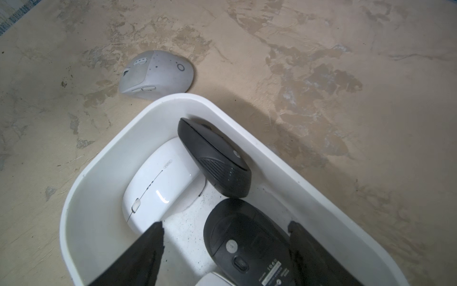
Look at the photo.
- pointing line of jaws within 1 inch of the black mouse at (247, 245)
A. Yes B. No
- B. No
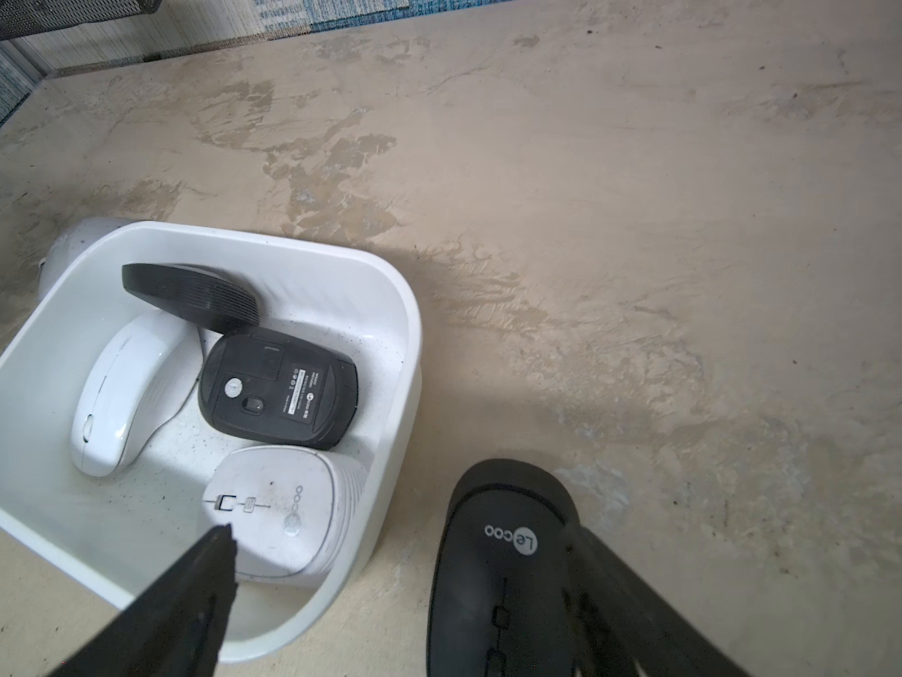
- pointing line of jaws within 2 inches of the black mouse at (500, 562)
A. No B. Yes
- A. No
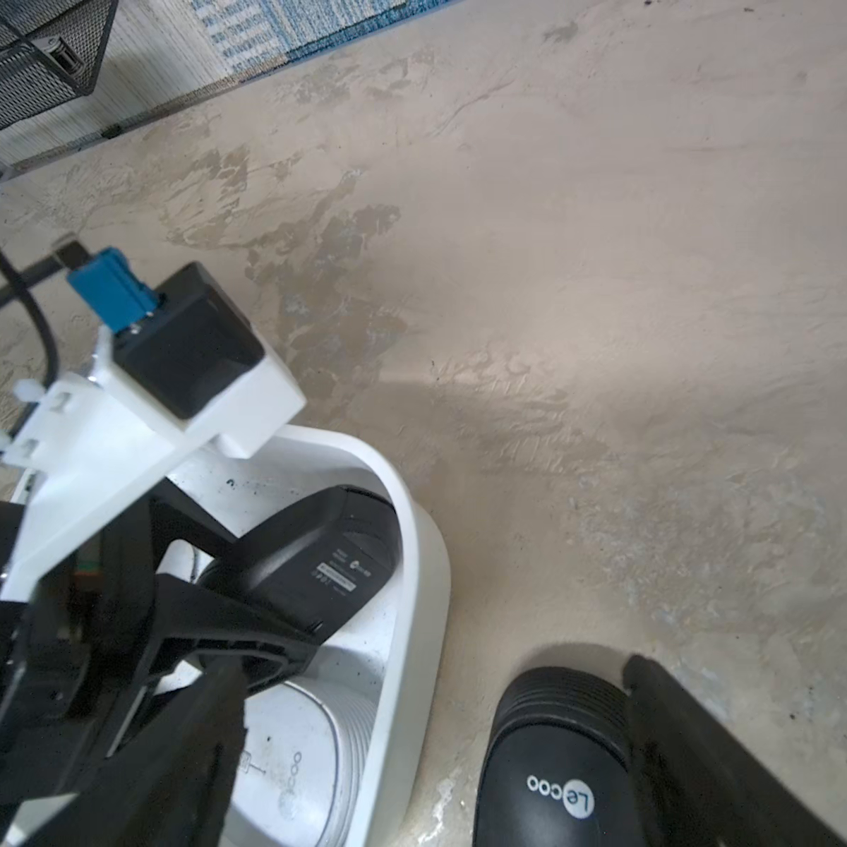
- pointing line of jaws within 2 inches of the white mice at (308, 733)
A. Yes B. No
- B. No
